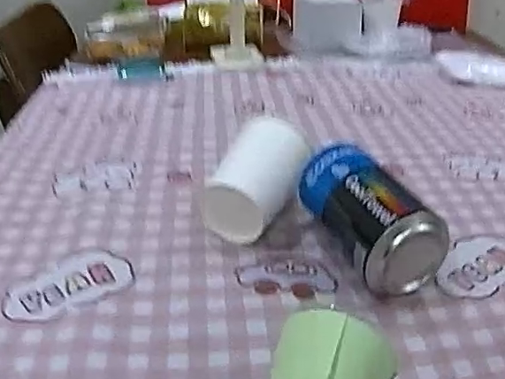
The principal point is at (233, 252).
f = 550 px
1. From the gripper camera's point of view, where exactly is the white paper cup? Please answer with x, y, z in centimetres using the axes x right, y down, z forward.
[1.0, -4.4, 37.9]
